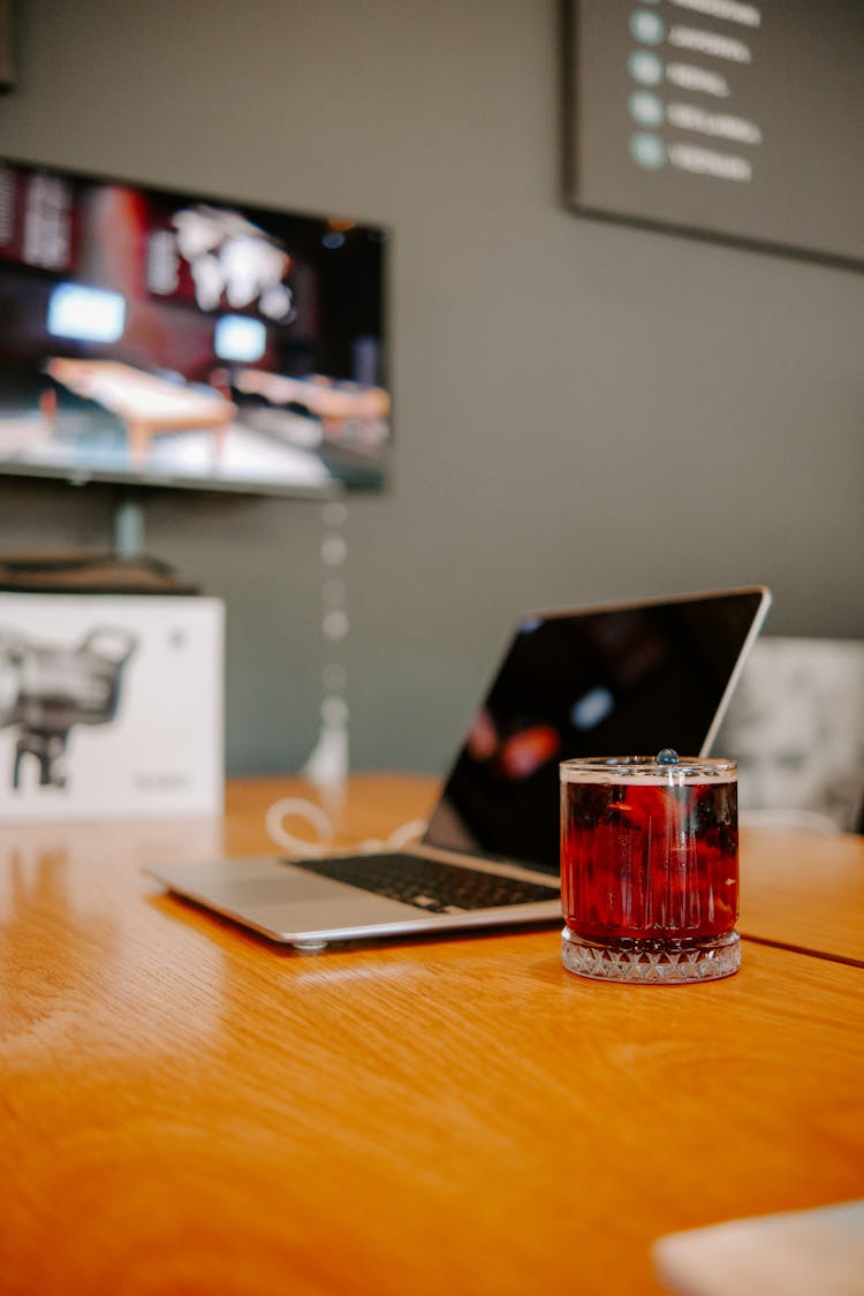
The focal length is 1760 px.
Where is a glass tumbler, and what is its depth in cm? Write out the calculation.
Location: (649, 869)
Edges: (644, 757), (654, 980)
Apparent size = √((654 − 644)² + (980 − 757)²) = 223 px
True size ≈ 10.0 cm
Depth = focal length × true size / apparent size = 1760 × 10.0 / 223 = 78.9 cm
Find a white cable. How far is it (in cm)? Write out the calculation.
Location: (326, 831)
Edges: (264, 823), (419, 836)
Apparent size = √((419 − 264)² + (836 − 823)²) = 156 px
True size ≈ 11.4 cm
Depth = focal length × true size / apparent size = 1760 × 11.4 / 156 = 128.6 cm
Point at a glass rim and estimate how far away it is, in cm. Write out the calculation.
Location: (648, 768)
Edges: (559, 768), (737, 768)
Apparent size = 737 − 559 = 178 px
True size ≈ 8.1 cm
Depth = focal length × true size / apparent size = 1760 × 8.1 / 178 = 80.1 cm
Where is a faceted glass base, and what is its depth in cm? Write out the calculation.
Location: (652, 960)
Edges: (561, 957), (740, 961)
Apparent size = √((740 − 561)² + (961 − 957)²) = 179 px
True size ≈ 8.0 cm
Depth = focal length × true size / apparent size = 1760 × 8.0 / 179 = 78.7 cm
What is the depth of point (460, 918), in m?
0.88
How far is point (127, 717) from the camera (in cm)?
143.0
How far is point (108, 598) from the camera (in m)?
1.43
